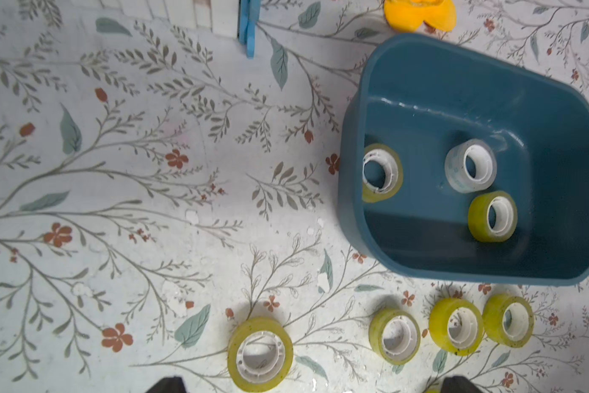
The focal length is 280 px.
Seen from the camera, would moving rightward make the gripper's sideways miss of the yellow roll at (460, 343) worse?
1) no
2) yes
-> 1) no
Which way should the yellow roll slide to reach the farther side edge of the photo, left or right?
1) right
2) left
-> 2) left
